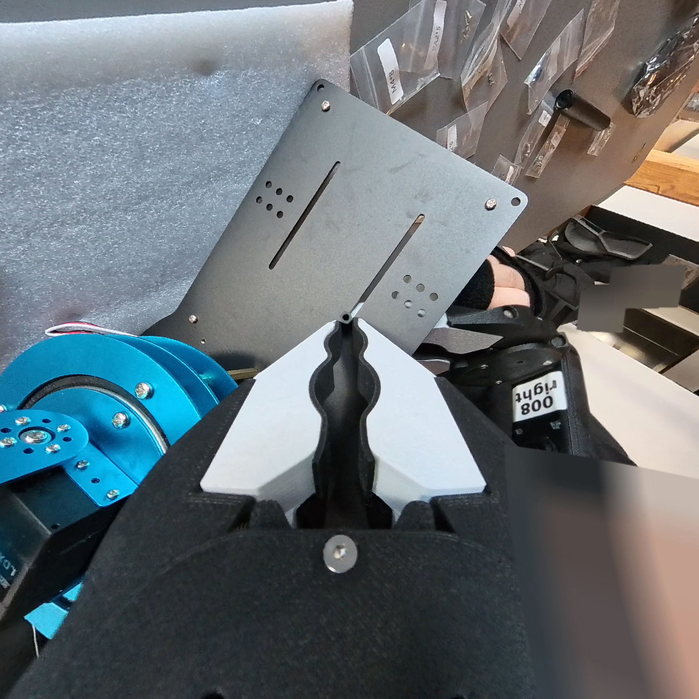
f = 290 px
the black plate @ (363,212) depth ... 6.1 inches
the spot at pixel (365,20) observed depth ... 6.3 inches
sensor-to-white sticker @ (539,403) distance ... 8.0 inches
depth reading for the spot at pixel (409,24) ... 6.8 inches
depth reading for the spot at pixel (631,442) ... 85.6 inches
